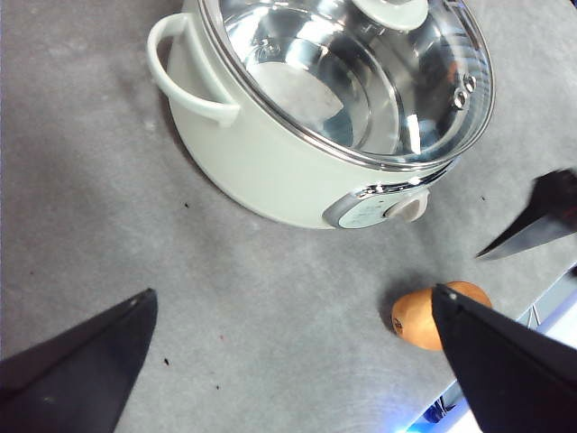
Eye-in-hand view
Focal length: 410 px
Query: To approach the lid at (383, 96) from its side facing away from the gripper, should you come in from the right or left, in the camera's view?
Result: right
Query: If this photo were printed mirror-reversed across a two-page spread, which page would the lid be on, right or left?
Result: left
